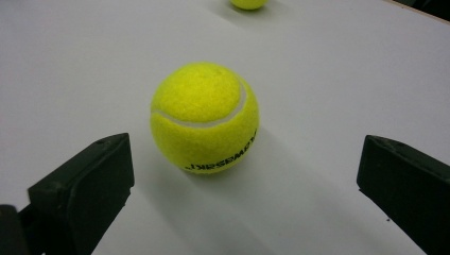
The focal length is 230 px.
How wide does the hand have to open to take the tennis ball near 205,115?
a) 6cm
b) 3cm
c) 11cm
d) 19cm
a) 6cm

Please report the distance between the lens and the tennis ball near 205,115.
a) 7cm
b) 11cm
c) 5cm
d) 16cm
b) 11cm

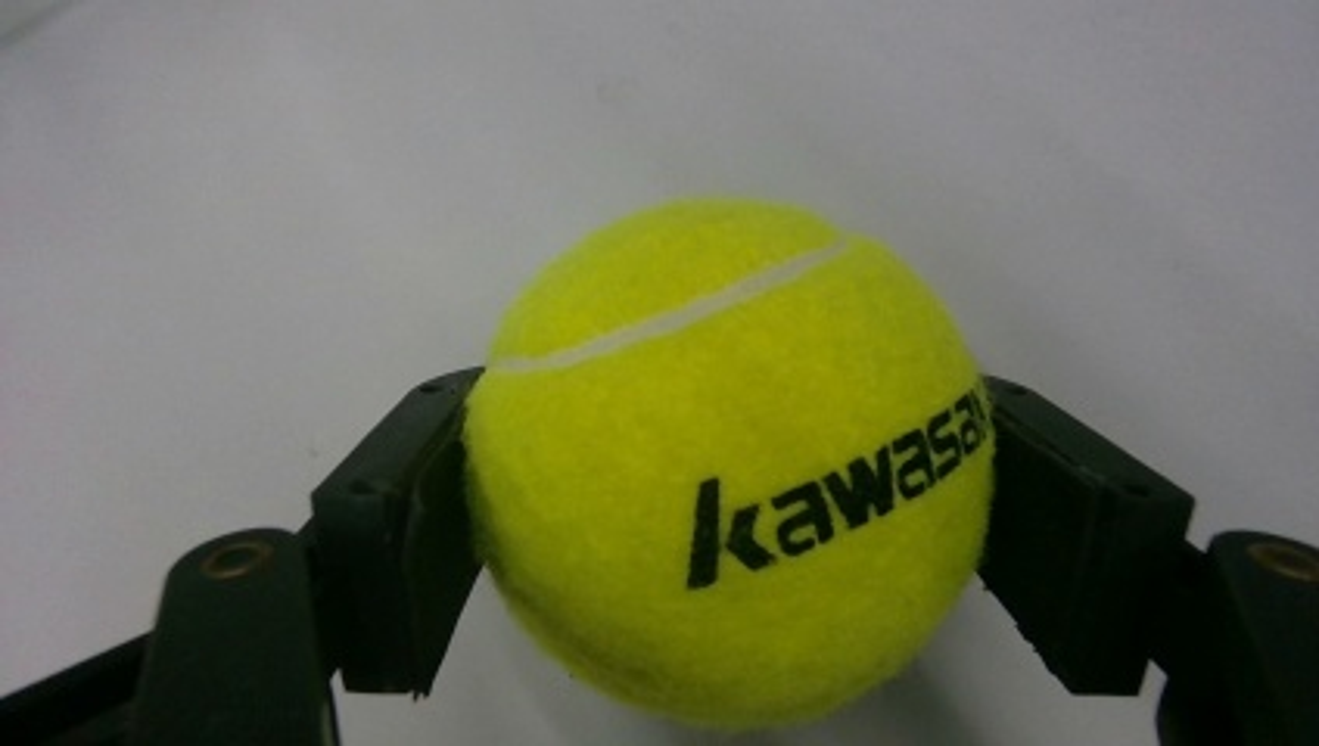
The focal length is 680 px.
Please report the distance between the lens and the tennis ball. [centimetres] No need to be exact.
7cm

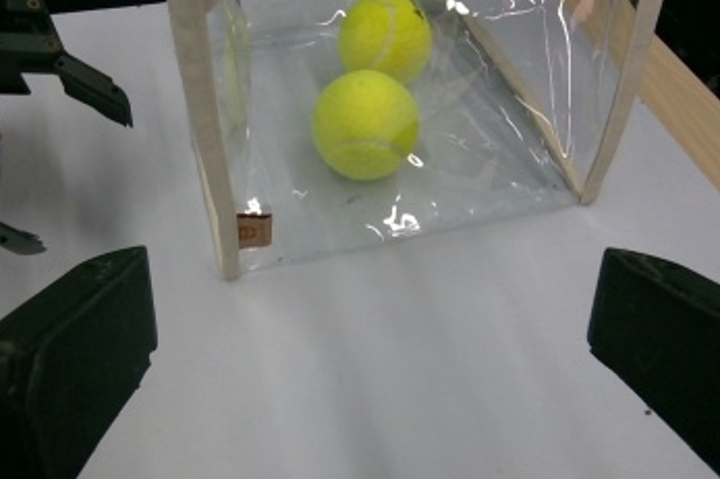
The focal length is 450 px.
Please report the distance between the lens and the tennis ball near 366,115.
a) 26cm
b) 40cm
a) 26cm

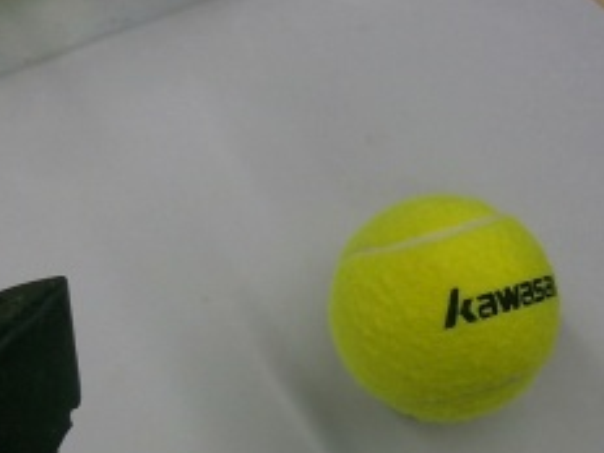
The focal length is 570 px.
Please report the distance between the lens and the tennis ball near 446,290.
a) 4cm
b) 8cm
c) 25cm
d) 14cm
d) 14cm

